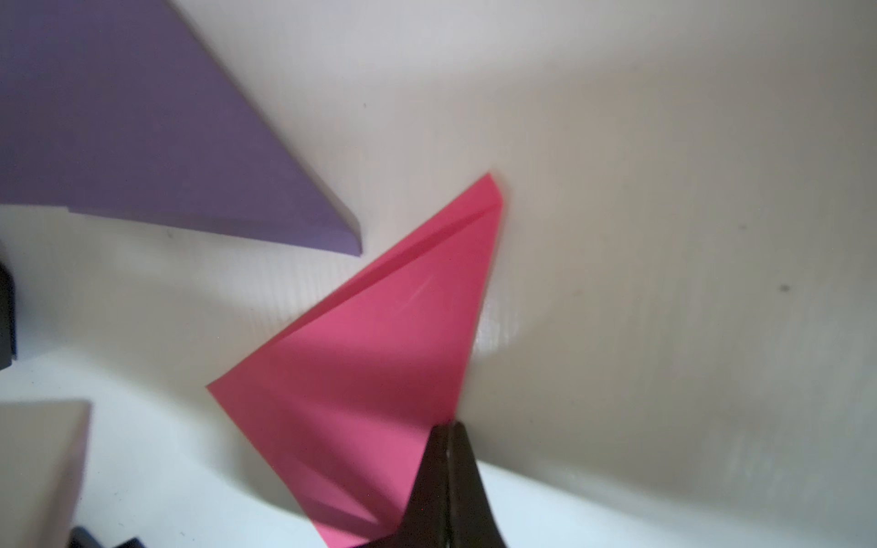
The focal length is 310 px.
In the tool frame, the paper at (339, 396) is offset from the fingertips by 3.7 centimeters to the left, 0.4 centimeters up and 1.4 centimeters forward.
